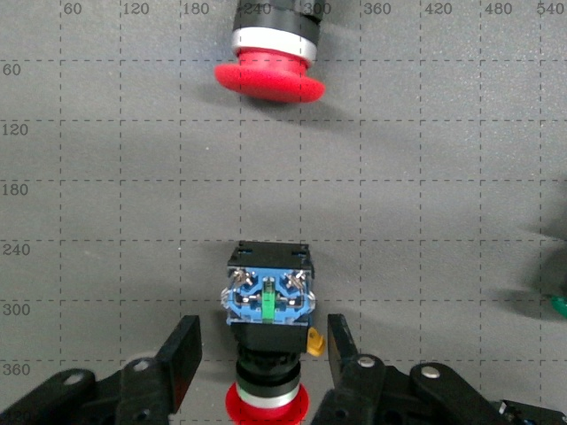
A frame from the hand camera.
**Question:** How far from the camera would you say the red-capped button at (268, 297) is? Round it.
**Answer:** It's 0.12m away.

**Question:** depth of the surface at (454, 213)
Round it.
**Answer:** Looks like 0.15m.

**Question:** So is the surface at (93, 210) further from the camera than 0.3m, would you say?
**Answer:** no

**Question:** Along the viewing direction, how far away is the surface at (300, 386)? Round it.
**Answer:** Approximately 0.15m.

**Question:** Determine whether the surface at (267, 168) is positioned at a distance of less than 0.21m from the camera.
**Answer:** yes

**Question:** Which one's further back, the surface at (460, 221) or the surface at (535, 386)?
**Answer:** Probably the surface at (535, 386).

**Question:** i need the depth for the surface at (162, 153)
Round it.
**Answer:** Close to 0.15m.

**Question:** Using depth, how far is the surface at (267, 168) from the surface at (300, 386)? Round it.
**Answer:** Straight line: 0.10m.

